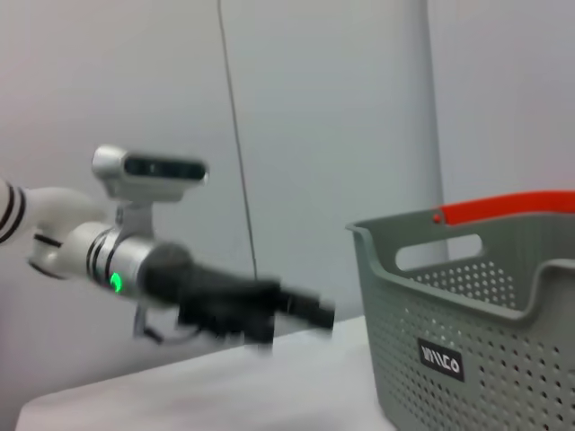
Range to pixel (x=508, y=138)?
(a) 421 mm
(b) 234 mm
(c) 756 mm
(c)
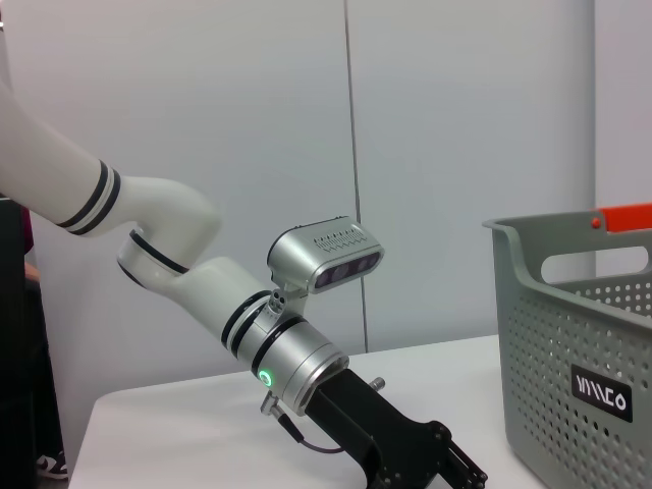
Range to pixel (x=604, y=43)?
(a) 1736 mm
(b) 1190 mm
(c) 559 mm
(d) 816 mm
(d)
